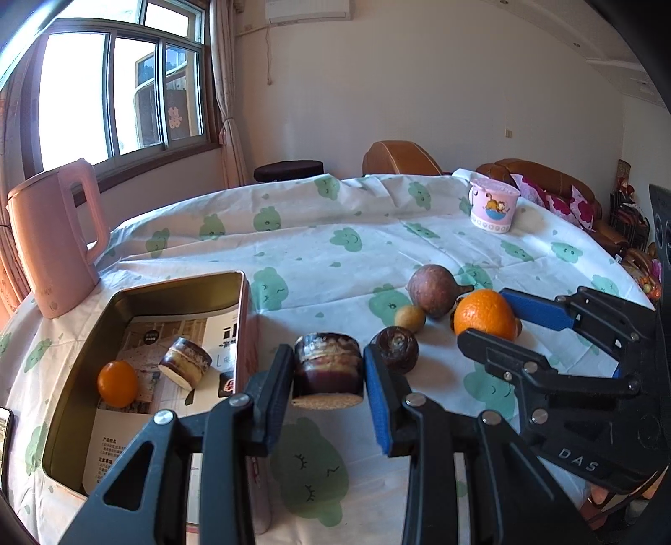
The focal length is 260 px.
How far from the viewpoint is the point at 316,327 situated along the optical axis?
0.218 m

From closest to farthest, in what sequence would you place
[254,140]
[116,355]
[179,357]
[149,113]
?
1. [179,357]
2. [116,355]
3. [149,113]
4. [254,140]

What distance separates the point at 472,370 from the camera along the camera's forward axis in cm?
17.0

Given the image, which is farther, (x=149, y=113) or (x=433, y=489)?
(x=149, y=113)

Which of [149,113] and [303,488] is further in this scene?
[149,113]

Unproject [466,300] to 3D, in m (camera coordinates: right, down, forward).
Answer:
(0.082, 0.008, 0.136)

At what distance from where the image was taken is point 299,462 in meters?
0.123

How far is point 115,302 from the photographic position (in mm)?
187

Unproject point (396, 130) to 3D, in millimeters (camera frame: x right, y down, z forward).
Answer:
(644, -1490, 2050)

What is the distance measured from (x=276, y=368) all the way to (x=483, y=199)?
446 millimetres

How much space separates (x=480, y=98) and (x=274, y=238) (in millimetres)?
2774

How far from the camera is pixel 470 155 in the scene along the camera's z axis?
6.842 ft

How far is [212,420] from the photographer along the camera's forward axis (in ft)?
0.212

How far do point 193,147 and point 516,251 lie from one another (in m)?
2.037

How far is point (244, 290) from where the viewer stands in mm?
190

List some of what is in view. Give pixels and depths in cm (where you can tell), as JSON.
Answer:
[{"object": "small yellow fruit", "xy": [410, 317], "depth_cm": 20.0}, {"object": "tin box", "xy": [245, 319], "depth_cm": 17.5}, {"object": "cloud-print tablecloth", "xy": [336, 260], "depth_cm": 31.2}, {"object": "pink kettle", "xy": [55, 235]}, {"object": "pink cartoon cup", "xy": [493, 210], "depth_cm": 37.0}, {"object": "phone", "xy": [4, 432]}]

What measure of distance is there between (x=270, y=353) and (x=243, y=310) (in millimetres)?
44

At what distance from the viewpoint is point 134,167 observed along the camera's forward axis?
39.11 inches
